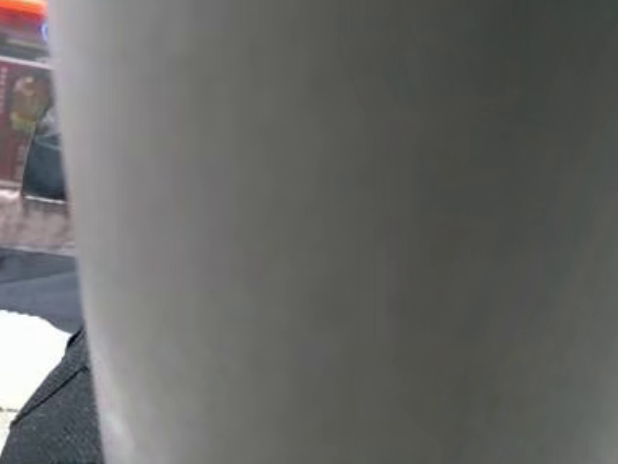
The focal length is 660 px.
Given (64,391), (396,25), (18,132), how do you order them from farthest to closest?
1. (18,132)
2. (64,391)
3. (396,25)

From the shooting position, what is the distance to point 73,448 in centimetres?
6.8

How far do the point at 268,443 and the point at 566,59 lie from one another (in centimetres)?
3.6

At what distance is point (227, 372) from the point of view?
0.052m

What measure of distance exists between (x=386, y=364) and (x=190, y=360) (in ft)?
0.050

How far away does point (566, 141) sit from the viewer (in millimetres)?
46

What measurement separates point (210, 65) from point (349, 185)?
13 millimetres

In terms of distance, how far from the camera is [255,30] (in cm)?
4.3

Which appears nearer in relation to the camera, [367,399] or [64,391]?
[367,399]

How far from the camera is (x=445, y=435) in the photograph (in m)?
0.053

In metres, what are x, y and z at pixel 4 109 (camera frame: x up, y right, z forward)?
(0.182, -0.453, 0.929)

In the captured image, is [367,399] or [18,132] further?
[18,132]

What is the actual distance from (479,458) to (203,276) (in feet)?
0.086

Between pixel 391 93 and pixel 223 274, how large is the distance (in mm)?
18

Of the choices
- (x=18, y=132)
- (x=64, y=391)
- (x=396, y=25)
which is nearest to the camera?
(x=396, y=25)

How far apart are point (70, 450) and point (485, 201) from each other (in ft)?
0.163

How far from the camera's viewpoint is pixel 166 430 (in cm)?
5.7

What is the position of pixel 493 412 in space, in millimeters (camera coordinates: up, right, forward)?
(-14, 14, 53)

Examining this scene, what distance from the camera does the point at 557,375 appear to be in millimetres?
52

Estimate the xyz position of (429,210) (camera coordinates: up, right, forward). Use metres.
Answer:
(0.002, 0.008, 0.046)

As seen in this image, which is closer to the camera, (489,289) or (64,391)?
(489,289)

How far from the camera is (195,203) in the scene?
0.047 meters

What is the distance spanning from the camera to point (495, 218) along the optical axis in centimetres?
4.7
